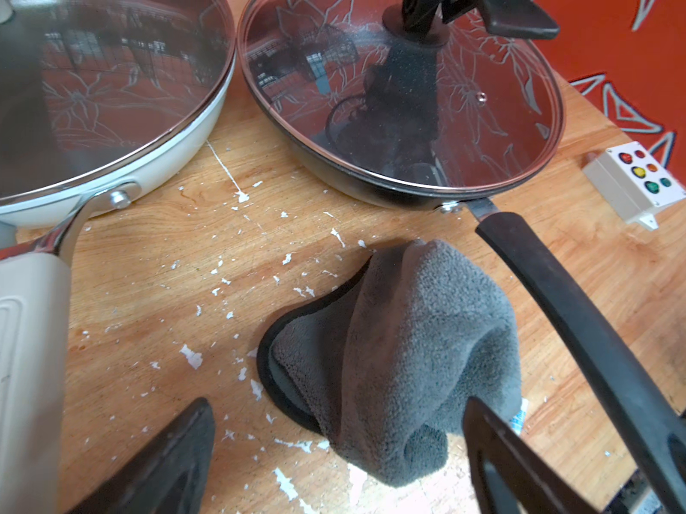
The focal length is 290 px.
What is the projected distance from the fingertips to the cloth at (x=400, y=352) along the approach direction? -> 4.5 cm
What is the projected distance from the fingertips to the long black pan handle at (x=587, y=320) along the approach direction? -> 6.4 cm
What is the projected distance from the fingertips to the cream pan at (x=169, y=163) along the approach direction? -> 15.2 cm
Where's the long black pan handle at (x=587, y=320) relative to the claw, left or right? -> Right
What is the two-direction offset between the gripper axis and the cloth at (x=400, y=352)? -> Right by 3.3 cm, down by 2.1 cm
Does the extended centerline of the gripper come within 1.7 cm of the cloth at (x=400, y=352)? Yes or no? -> No
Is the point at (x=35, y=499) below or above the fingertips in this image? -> Below
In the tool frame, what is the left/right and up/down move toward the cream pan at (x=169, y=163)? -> Left by 12.2 cm, up by 4.5 cm
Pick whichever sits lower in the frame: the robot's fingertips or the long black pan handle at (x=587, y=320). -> The robot's fingertips
